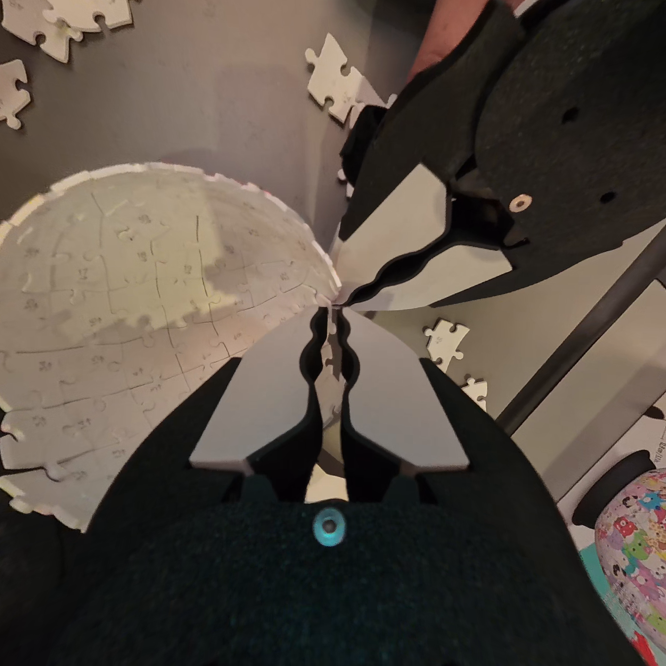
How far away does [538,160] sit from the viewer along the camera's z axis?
7.8 cm

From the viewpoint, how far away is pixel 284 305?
17.7cm

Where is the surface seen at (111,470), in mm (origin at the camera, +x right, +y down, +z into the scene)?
(-93, 58, 117)

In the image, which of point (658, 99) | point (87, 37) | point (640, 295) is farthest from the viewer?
point (640, 295)

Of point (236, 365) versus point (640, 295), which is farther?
point (640, 295)

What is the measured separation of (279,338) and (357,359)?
0.098 ft

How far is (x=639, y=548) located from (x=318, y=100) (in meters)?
0.364

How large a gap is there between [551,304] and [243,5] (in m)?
0.261

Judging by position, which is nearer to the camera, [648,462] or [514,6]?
[514,6]

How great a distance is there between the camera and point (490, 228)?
111 millimetres

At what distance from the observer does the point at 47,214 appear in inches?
3.53

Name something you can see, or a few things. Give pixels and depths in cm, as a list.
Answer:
- half-built puzzle ball (118, 299): 13.7 cm
- grey tabletop (202, 118): 15.6 cm

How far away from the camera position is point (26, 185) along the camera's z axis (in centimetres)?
15.5

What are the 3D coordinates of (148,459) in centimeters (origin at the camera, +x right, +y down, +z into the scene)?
(-4.2, 2.9, 6.3)

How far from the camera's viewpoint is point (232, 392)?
0.081 m

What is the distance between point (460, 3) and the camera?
8.8cm

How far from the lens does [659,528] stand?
195 mm

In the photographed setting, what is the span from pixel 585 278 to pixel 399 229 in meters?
0.183
